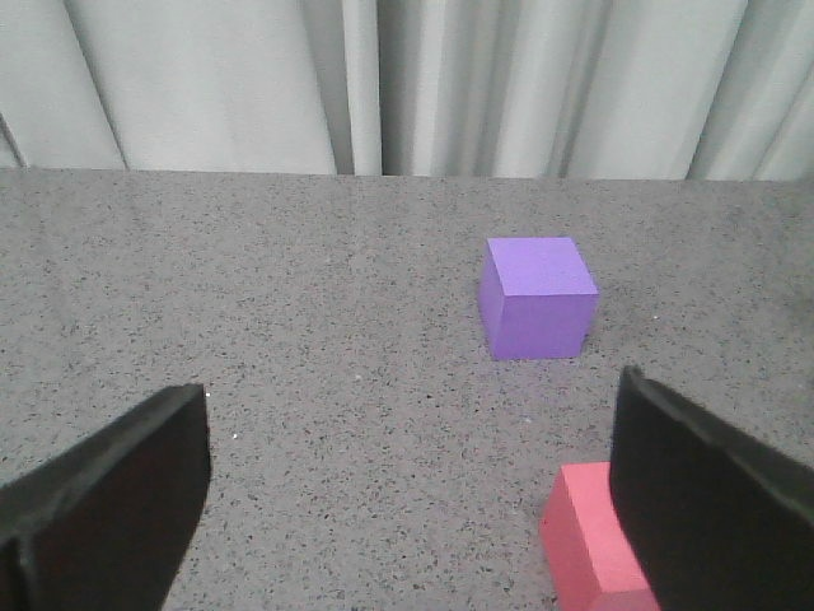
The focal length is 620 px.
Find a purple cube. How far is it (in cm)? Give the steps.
Position in the image: (538, 298)
Opposite edges: (538, 239), (540, 358)
Span in the image = √((540 - 538)² + (358 - 239)²) = 119 px
Real span ≈ 8.2 cm
Distance = focal length · real span / span in the image = 620 · 8.2 / 119 = 42.7 cm
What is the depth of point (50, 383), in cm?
39.6
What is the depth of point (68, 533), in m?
0.066
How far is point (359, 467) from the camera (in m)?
0.359
